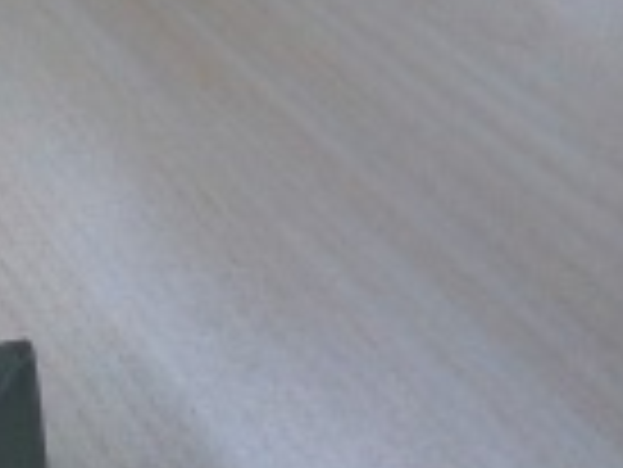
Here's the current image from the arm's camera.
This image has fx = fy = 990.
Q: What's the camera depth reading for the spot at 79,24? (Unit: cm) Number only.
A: 14.3
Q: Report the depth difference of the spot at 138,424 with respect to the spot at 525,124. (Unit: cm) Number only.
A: -2.1
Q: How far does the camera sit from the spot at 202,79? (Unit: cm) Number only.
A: 13.6
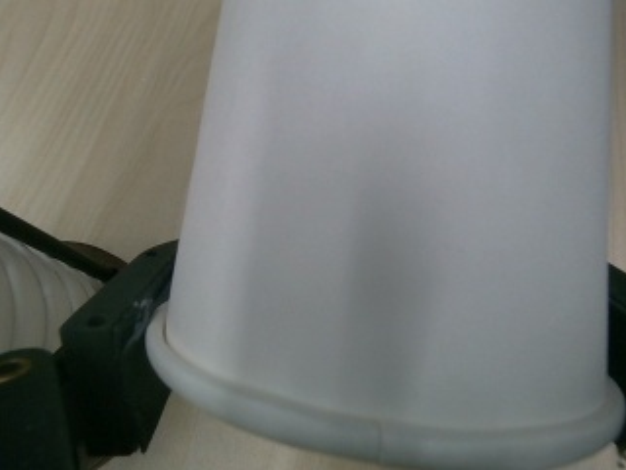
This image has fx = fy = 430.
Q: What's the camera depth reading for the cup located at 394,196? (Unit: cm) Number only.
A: 5.1
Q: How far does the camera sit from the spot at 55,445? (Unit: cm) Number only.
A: 4.7
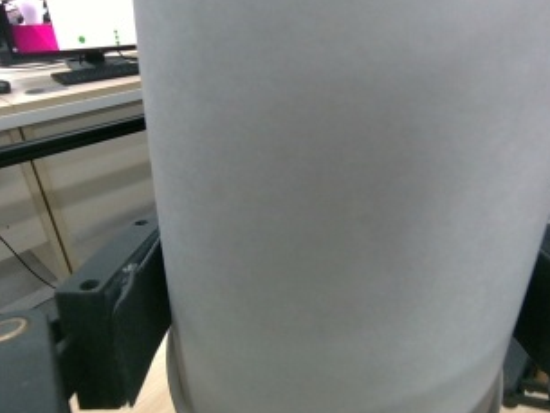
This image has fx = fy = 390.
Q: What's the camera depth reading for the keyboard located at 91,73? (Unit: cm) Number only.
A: 150.9
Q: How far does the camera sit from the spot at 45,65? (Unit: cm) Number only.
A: 163.3
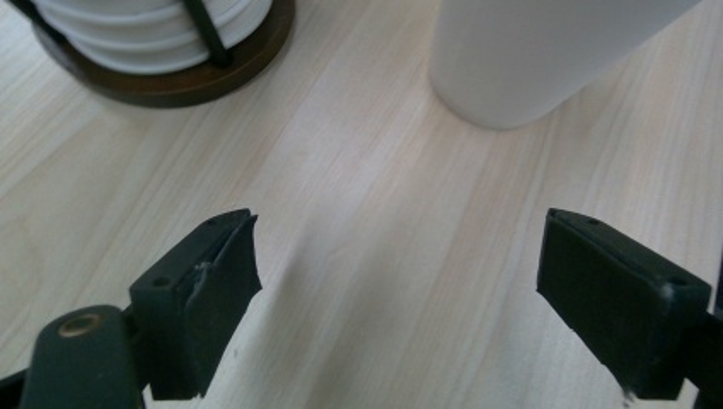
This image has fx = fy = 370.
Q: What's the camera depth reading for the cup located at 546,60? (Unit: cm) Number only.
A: 11.6
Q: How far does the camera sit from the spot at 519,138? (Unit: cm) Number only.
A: 16.7
